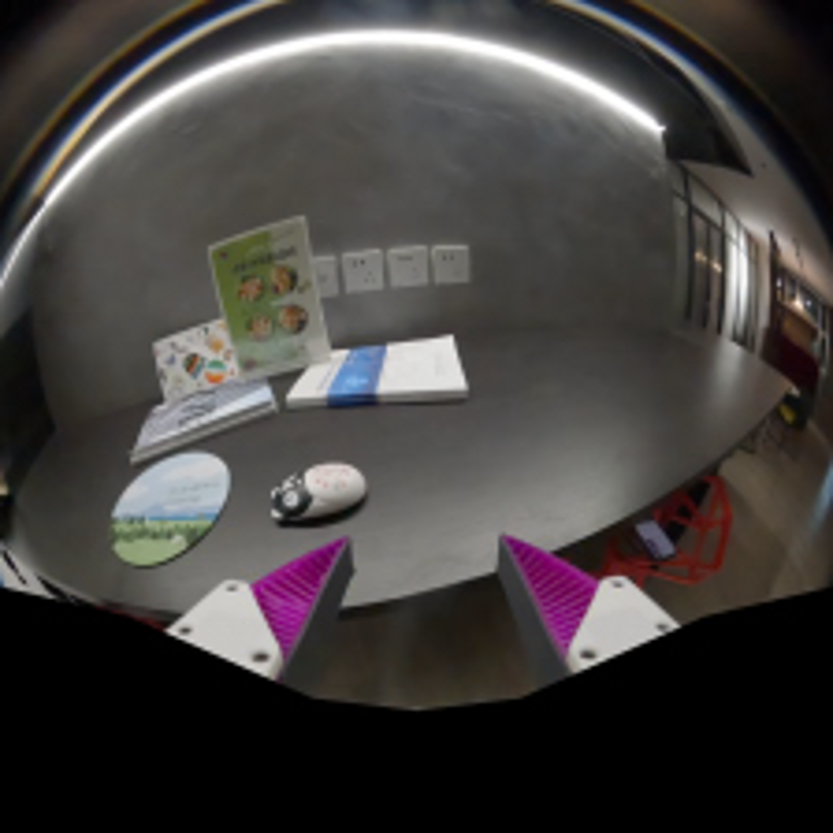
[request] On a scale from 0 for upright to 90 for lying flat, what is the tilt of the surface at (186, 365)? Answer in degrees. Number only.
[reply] 16
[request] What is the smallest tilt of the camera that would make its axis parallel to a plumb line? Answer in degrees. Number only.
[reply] 60
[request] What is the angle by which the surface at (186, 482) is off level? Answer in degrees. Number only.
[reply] 0
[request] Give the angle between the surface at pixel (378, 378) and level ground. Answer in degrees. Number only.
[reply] 3
